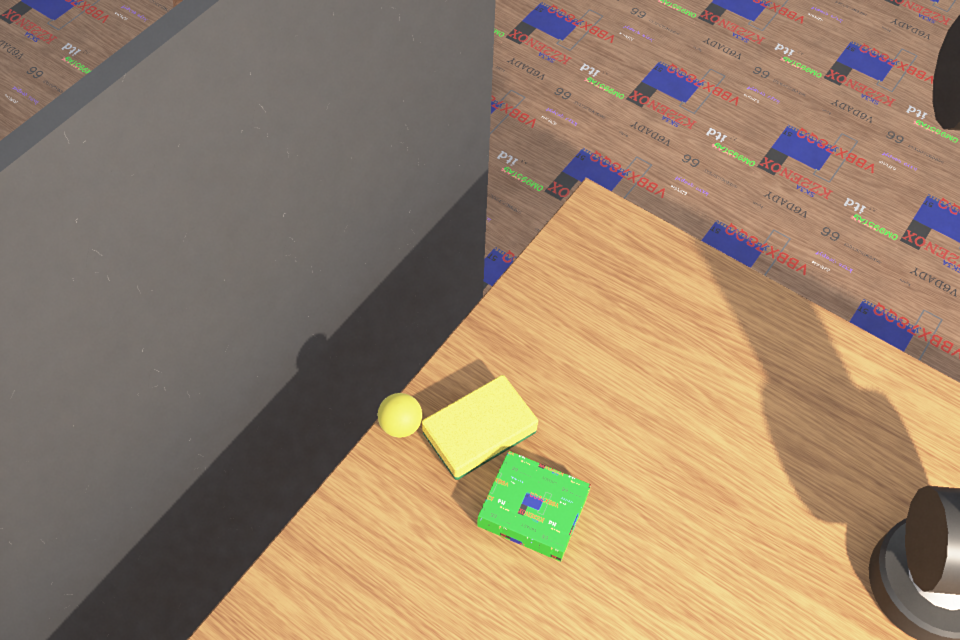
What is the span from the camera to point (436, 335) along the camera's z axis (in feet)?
4.833

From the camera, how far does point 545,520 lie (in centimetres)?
92.7

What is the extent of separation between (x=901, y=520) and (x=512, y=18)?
1.529 metres

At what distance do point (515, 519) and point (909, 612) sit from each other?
350 millimetres

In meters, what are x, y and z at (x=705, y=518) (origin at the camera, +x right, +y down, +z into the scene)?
(0.212, 0.187, 0.961)

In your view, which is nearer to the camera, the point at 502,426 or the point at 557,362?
the point at 502,426

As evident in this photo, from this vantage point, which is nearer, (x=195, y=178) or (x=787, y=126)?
(x=195, y=178)

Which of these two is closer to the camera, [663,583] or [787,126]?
[663,583]

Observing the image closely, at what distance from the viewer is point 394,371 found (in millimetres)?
1405

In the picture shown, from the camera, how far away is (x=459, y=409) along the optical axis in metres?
0.987

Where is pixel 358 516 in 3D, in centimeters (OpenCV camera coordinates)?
(-11.4, 18.4, 95.5)

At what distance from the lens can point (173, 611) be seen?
47.24 inches

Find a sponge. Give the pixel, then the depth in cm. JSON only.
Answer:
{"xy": [479, 427], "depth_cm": 97.7}

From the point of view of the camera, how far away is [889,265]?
6.151ft

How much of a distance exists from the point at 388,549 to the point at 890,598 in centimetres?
44.7

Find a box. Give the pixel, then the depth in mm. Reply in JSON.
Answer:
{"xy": [533, 505], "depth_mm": 935}

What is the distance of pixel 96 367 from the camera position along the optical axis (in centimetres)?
82.1

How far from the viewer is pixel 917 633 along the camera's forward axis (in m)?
0.892

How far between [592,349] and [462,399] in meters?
0.155
